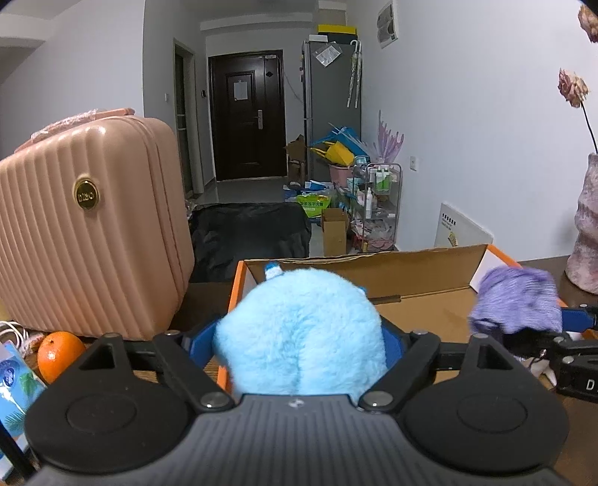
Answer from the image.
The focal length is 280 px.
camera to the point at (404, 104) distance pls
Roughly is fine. Approximately 157 cm
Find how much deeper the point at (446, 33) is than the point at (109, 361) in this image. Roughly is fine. Approximately 82 cm
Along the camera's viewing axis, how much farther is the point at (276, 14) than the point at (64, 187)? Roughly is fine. Approximately 293 cm
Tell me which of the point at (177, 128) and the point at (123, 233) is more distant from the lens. The point at (177, 128)
